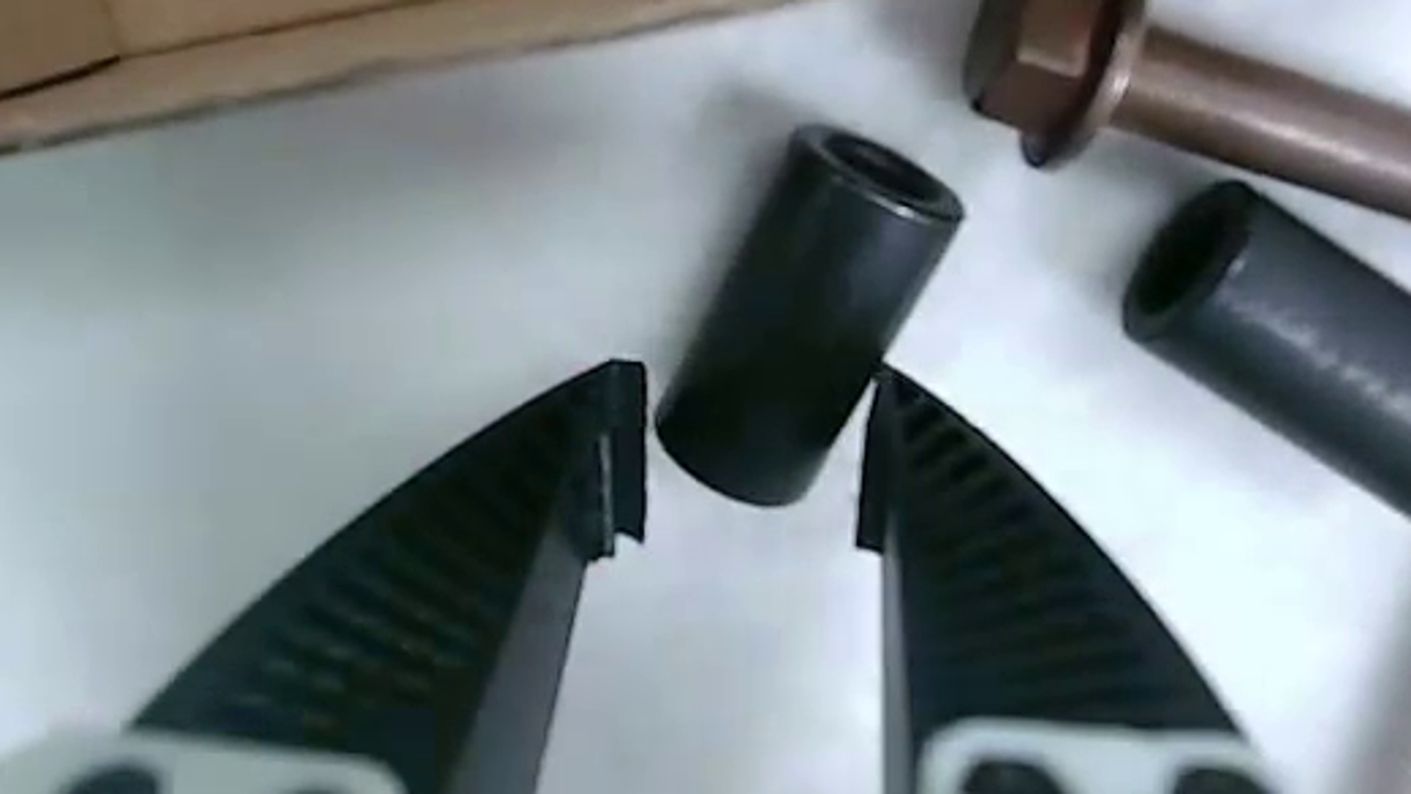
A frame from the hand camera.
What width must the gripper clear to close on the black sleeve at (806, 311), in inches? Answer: 0.7 in
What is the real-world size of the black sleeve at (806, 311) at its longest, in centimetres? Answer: 3.9 cm
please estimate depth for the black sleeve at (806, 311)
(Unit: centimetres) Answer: 11.7 cm
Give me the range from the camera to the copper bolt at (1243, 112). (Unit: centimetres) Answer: 10.8 cm
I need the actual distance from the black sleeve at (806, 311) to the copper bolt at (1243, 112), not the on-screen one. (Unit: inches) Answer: 1.7 in
